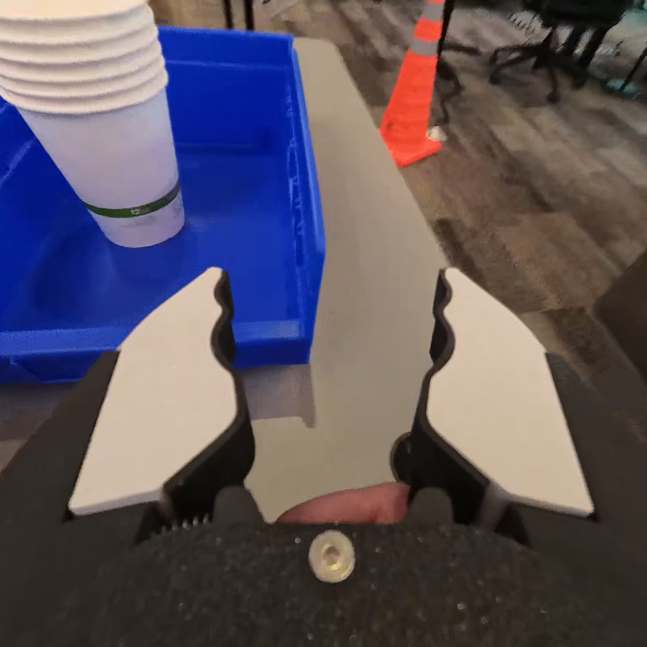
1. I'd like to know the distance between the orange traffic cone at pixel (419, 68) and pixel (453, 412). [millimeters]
1805 mm
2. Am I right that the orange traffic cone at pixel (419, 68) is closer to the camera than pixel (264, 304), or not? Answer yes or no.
No
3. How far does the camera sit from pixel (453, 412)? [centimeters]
7.4 cm
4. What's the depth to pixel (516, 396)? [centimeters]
7.7 cm
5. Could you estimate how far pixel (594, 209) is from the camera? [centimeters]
158.5 cm
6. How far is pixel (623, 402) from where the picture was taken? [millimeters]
1056 mm
